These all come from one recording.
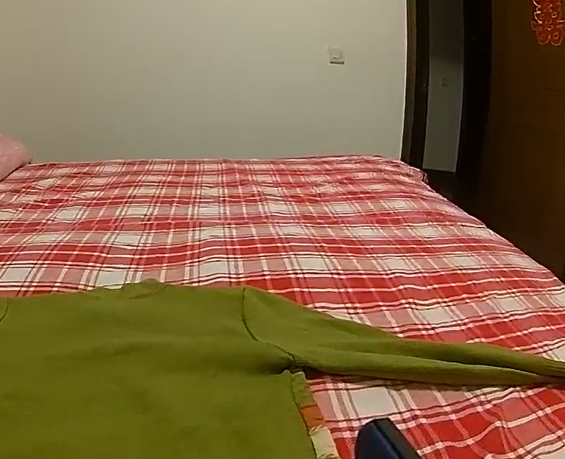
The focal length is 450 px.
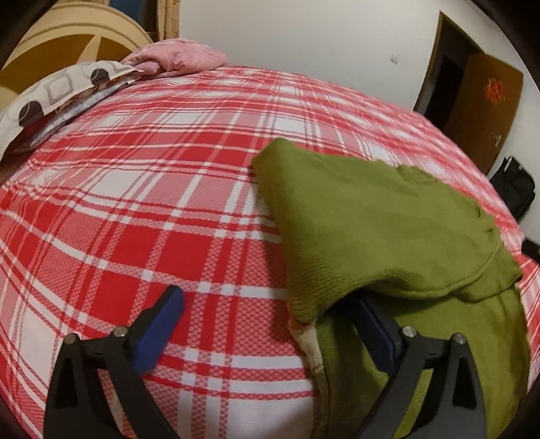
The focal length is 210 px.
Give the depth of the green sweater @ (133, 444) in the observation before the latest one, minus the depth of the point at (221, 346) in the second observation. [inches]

5.5 inches

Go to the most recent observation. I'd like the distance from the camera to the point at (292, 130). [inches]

Roughly 10.2 inches

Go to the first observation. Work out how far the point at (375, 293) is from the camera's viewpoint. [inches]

Roughly 19.1 inches

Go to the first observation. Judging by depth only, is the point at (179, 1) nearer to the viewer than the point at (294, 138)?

Yes

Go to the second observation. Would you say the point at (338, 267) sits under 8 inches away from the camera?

Yes

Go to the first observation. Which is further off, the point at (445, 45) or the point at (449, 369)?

The point at (445, 45)

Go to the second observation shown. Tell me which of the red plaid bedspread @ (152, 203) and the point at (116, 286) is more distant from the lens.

The red plaid bedspread @ (152, 203)

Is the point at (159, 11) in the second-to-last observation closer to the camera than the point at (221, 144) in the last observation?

No

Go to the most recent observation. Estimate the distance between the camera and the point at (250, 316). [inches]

Roughly 4.2 inches

